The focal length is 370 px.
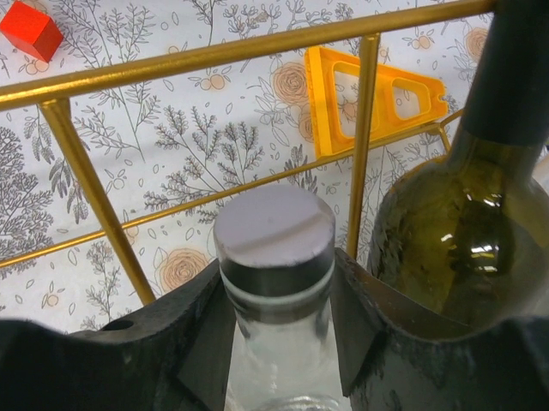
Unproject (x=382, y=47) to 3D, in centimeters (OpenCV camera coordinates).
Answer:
(10.0, -14.7, 34.2)

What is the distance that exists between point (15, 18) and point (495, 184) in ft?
1.03

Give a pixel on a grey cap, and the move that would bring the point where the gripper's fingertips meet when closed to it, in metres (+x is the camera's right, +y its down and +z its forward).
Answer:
[274,227], offset (-0.004, -0.014, -0.050)

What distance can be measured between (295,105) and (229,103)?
5.6 cm

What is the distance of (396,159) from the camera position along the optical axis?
33.0cm

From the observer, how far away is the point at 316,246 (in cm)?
9.5

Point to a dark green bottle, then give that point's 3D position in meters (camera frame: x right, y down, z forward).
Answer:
[467,248], at (0.071, 0.016, 0.133)

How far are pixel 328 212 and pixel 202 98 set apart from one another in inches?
9.12

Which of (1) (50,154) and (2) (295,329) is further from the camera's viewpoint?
(1) (50,154)

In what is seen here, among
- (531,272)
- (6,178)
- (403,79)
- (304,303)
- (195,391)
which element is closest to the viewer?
(195,391)

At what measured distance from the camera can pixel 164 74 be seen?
0.09 m

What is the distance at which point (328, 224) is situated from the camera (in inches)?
3.95

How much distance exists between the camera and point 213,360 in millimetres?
93

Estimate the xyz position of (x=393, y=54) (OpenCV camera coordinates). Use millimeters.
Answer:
(111, -141, 343)

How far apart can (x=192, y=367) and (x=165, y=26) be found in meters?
0.30

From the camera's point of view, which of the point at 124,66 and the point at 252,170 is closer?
the point at 124,66

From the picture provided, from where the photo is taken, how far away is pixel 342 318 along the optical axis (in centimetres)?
10.5

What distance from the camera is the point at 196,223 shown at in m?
0.29

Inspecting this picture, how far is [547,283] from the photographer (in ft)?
0.46
